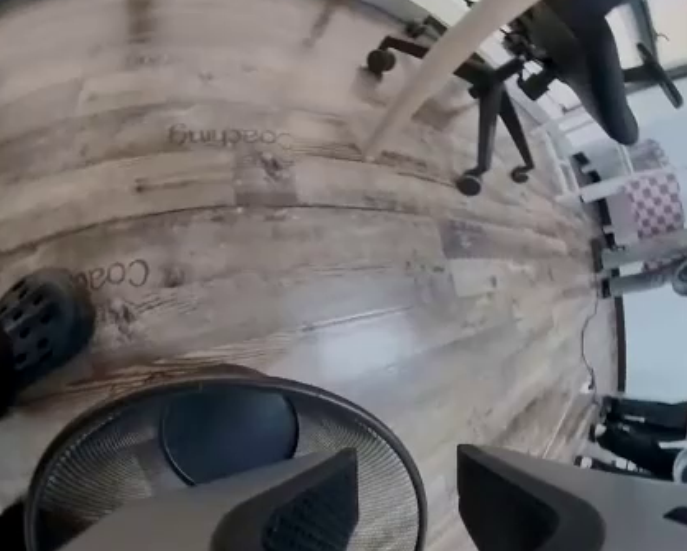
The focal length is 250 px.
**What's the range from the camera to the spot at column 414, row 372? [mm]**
442mm

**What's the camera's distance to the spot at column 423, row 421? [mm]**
424mm

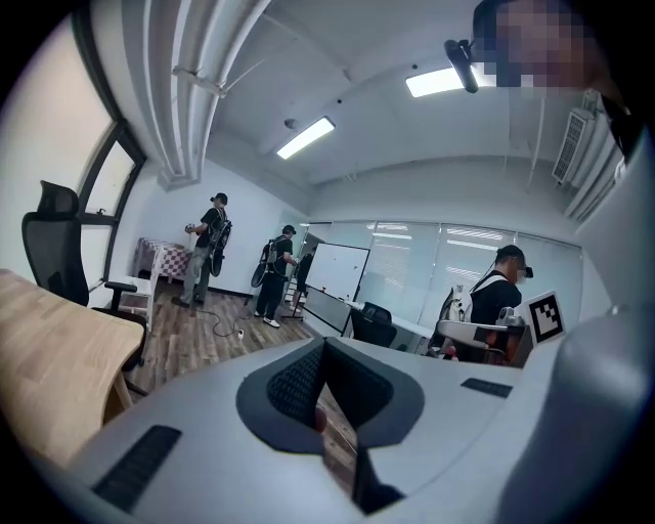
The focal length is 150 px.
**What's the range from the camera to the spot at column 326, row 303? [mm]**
2567mm

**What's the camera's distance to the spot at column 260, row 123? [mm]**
2181mm

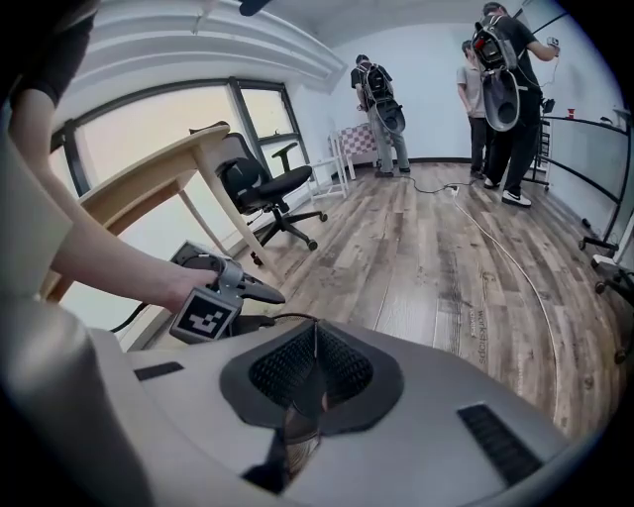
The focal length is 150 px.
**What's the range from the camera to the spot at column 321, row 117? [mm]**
2039mm

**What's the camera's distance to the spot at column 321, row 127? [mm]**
2077mm

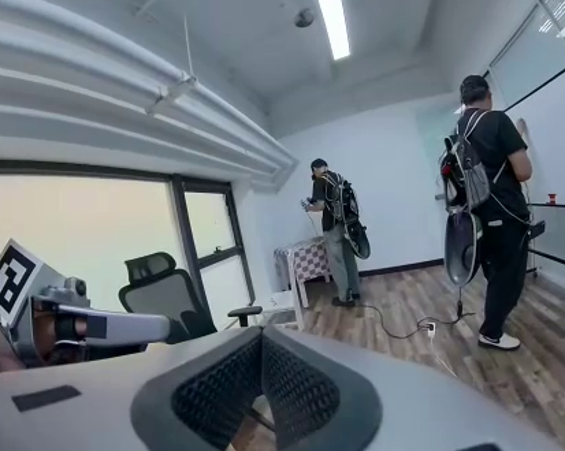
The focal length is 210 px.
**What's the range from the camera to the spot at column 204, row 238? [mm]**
2099mm

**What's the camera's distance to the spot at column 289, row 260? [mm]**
1863mm

